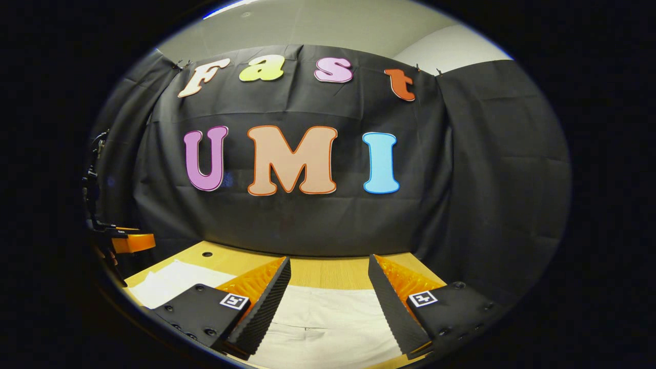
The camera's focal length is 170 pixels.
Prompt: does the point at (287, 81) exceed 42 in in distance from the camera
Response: nope

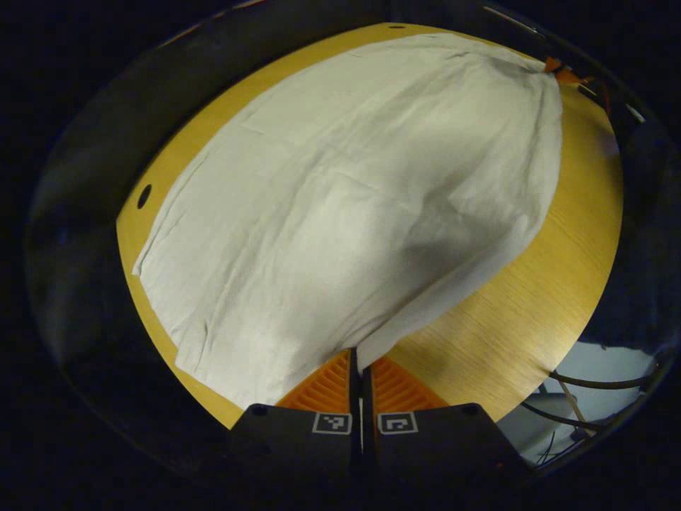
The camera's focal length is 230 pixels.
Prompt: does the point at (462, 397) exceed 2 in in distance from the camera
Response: yep

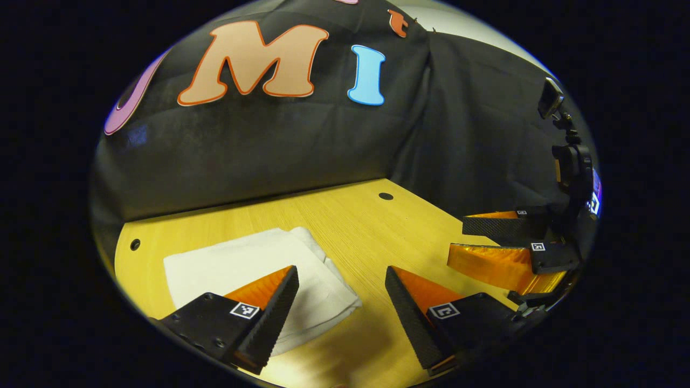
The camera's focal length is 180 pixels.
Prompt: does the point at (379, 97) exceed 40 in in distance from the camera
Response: nope

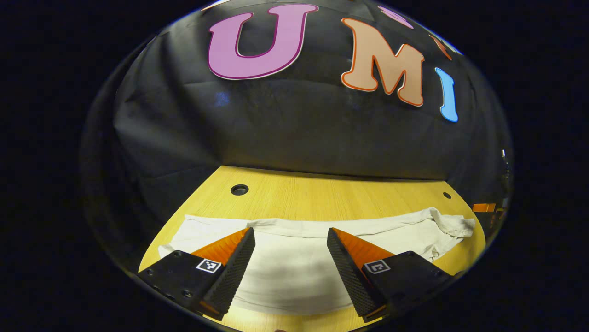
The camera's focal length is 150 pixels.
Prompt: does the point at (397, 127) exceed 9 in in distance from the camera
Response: yep

